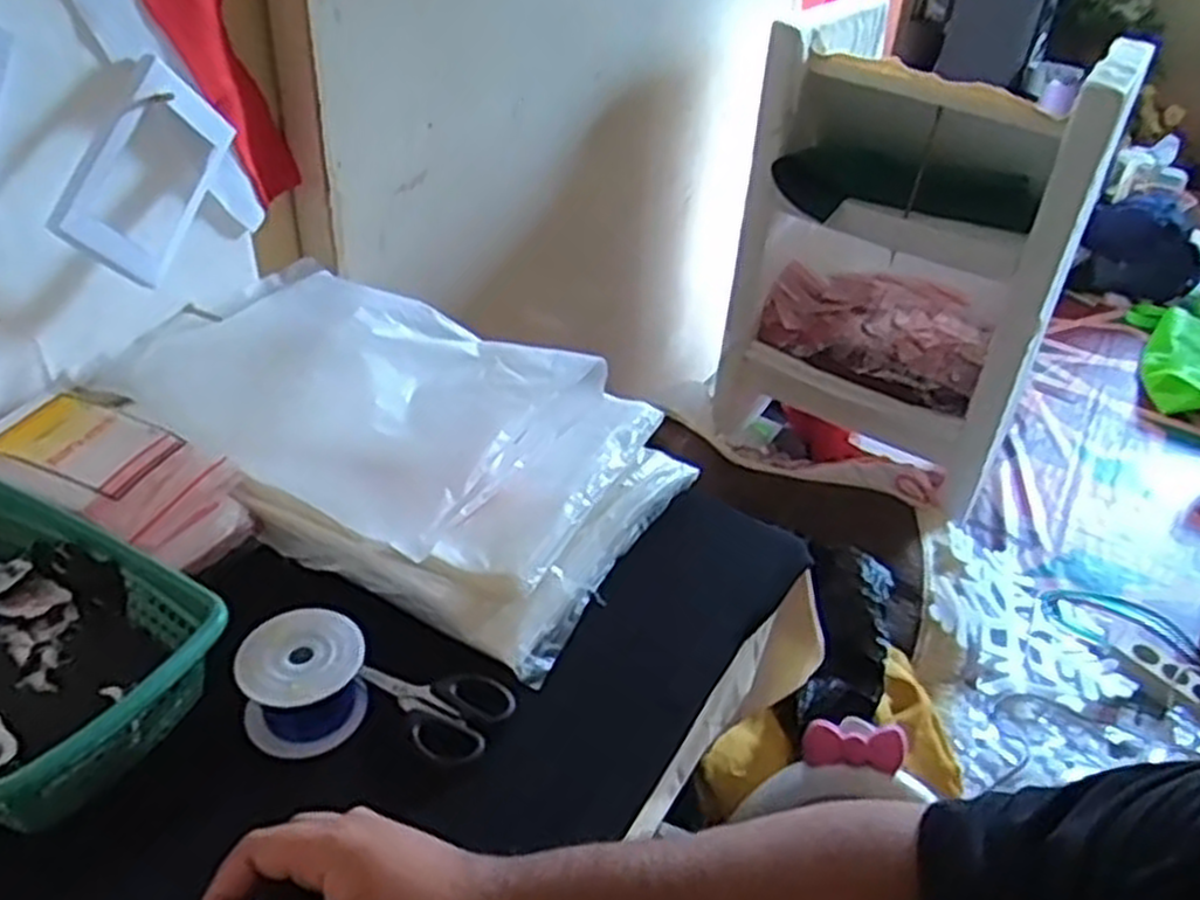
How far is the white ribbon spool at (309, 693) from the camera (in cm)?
52.8
